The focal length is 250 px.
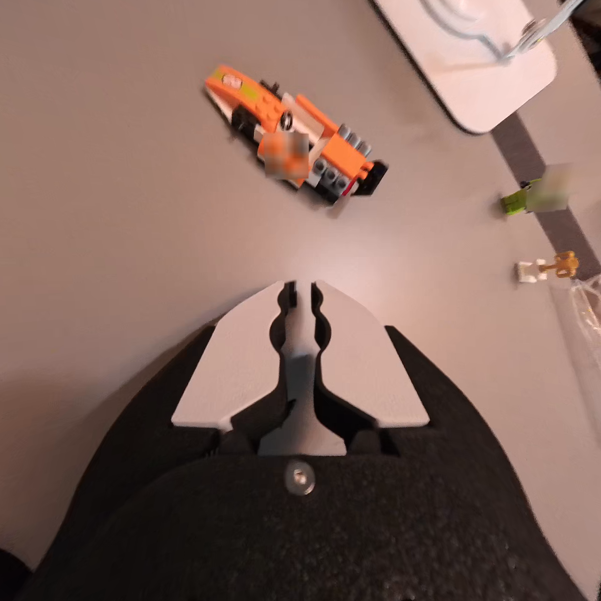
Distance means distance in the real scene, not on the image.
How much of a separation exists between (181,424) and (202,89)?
18.9cm

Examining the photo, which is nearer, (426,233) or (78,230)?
(78,230)

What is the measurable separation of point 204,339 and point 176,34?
19.5cm

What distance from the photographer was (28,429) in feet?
0.379

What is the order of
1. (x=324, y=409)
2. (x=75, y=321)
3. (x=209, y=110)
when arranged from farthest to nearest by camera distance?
(x=209, y=110), (x=75, y=321), (x=324, y=409)

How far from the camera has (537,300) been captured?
0.697ft

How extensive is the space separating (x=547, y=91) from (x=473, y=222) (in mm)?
183

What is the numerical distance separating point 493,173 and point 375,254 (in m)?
0.142

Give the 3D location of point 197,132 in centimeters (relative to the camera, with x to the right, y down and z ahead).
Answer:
(-6.3, -10.2, 15.3)

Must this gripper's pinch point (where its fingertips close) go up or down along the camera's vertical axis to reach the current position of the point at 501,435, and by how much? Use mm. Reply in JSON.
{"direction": "down", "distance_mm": 108}

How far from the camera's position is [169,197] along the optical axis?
14.4cm

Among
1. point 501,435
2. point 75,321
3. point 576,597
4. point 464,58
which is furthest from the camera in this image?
point 464,58

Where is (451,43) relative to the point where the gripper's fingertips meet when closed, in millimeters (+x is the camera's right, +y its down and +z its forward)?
(129, -211, 71)

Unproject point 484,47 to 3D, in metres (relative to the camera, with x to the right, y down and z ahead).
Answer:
(0.164, -0.226, 0.225)

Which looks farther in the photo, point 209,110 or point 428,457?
point 209,110

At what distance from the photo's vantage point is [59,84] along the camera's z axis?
13.6 cm

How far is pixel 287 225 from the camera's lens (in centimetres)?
16.2

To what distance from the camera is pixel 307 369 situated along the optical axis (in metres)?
0.154

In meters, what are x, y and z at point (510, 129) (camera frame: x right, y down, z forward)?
(0.191, -0.155, 0.229)

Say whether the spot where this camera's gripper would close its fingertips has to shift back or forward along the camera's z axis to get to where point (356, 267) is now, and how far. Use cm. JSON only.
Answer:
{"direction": "forward", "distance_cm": 2.7}

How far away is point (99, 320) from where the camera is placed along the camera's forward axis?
0.128 meters

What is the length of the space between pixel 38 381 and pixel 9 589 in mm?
80

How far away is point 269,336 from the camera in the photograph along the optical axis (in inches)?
3.54

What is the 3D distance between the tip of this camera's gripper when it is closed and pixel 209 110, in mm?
124

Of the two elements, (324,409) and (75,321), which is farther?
(75,321)

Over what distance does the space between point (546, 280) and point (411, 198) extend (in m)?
0.145

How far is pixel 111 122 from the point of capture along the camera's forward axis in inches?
5.53
